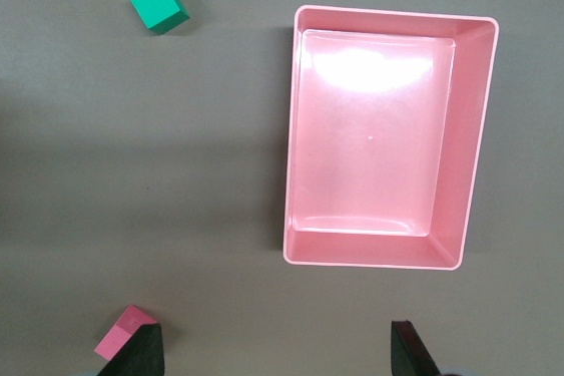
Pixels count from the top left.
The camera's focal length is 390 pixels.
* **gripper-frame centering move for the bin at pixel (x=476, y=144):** right 23.7 cm / up 7.4 cm
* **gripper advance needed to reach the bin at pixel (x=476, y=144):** 34.2 cm
